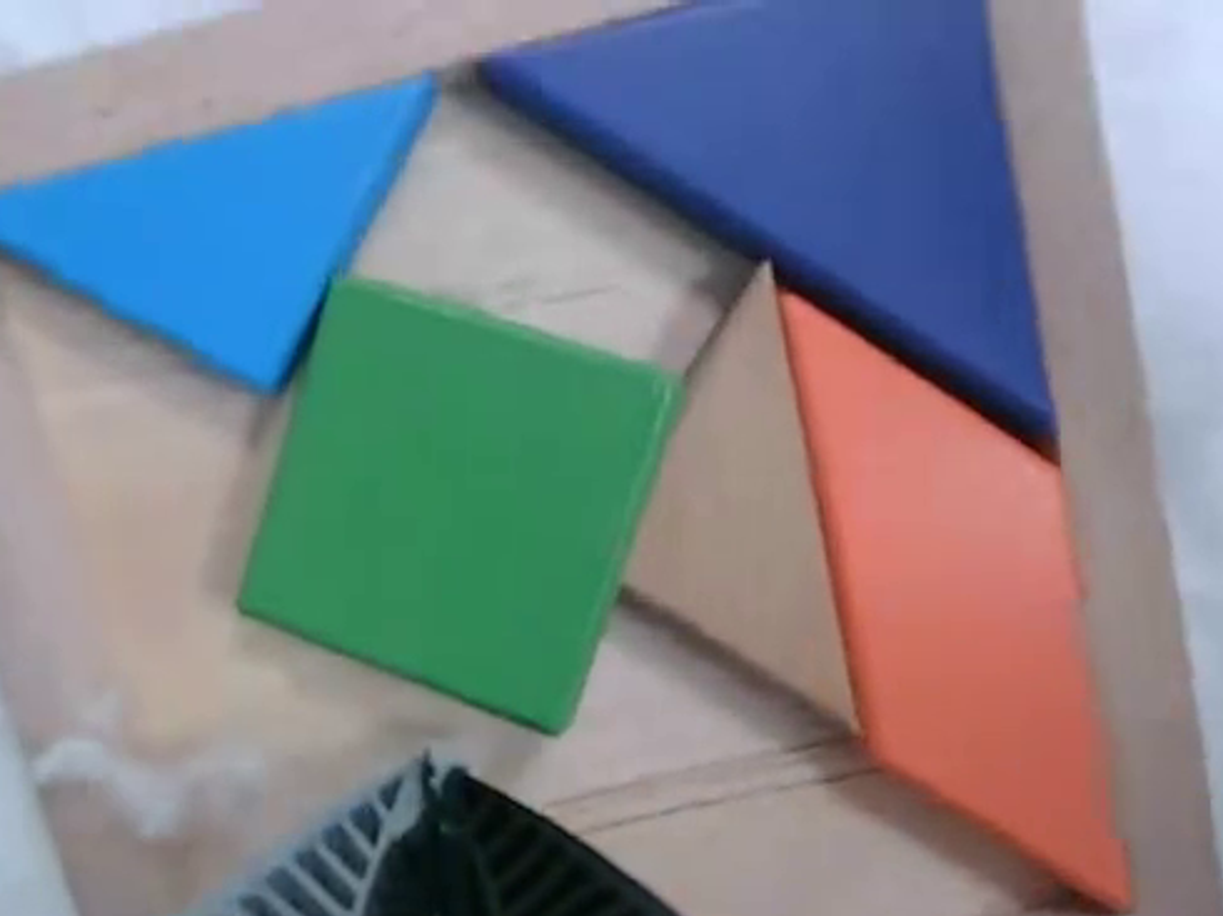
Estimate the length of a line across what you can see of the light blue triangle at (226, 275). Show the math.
True span ≈ 2.4 cm
Opposite edges: (190, 138), (257, 391)
Apparent span = √((257 - 190)² + (391 - 138)²) = 262 px
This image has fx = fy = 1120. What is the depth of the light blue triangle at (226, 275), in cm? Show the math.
Distance = focal length · true span / apparent span = 1120 · 2.4 / 262 = 10.3 cm
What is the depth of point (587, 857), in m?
0.10
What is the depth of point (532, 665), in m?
0.11
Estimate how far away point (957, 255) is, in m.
0.11
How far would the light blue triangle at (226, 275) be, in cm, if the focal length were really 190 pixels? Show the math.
Distance = focal length · true span / apparent span = 190 · 2.4 / 262 = 1.7 cm
